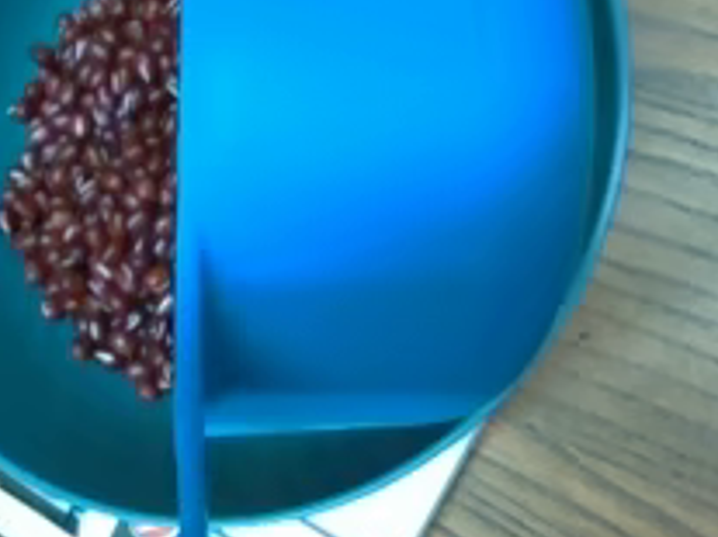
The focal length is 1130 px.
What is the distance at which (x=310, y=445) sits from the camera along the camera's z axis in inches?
9.74

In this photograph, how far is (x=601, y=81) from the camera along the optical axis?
210mm

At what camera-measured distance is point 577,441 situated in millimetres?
303

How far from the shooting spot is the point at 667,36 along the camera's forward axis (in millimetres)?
303

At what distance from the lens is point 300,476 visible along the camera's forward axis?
0.751ft

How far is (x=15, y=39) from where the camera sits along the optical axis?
0.280 m

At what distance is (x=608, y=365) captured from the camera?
0.303 m

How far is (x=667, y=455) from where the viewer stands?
0.299 m

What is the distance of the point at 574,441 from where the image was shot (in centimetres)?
30.4
